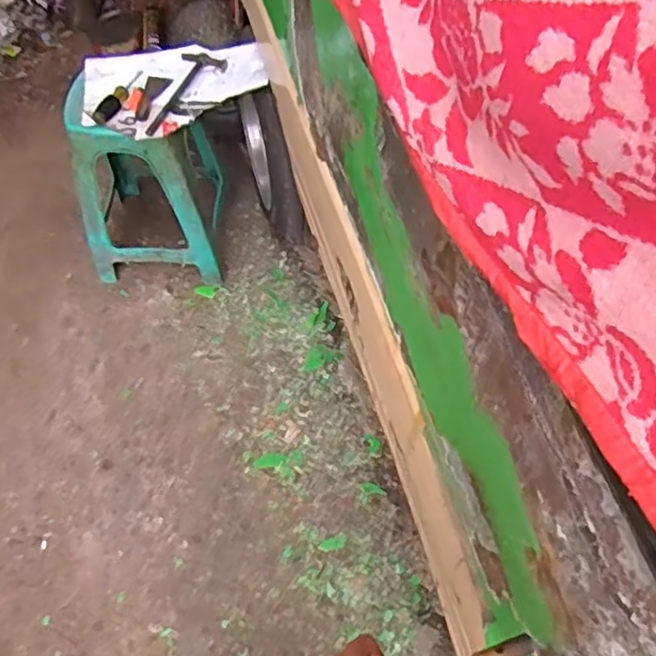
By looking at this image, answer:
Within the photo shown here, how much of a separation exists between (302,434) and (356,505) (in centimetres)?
20.2

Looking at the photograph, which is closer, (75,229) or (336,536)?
(336,536)

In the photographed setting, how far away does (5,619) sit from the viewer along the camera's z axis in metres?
1.250

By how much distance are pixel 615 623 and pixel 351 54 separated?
2.149 ft

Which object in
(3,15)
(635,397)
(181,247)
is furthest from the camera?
(3,15)

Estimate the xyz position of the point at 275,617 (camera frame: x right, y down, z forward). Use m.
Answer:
(-0.104, 0.572, 1.250)

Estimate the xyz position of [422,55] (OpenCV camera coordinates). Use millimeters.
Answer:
(85, -247, 583)

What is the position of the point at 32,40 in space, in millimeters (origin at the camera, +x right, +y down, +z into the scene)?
(-987, -961, 2161)

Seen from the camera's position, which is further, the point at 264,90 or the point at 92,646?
the point at 264,90

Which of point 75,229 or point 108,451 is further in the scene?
point 75,229

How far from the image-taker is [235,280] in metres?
1.660

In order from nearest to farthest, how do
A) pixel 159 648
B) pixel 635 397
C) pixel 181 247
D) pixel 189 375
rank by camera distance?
pixel 635 397 < pixel 159 648 < pixel 189 375 < pixel 181 247

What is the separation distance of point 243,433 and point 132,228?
75.2 cm

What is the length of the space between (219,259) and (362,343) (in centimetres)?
74.3

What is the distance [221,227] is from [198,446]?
631mm

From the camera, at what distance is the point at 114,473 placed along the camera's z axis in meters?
1.392

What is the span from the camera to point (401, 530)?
4.352ft

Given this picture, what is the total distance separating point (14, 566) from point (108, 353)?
1.655ft

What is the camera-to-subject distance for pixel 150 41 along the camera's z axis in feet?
6.854

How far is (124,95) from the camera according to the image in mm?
1345

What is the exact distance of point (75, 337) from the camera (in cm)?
157.6

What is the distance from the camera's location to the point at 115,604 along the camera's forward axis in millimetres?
1261

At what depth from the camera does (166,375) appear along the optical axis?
1531 millimetres
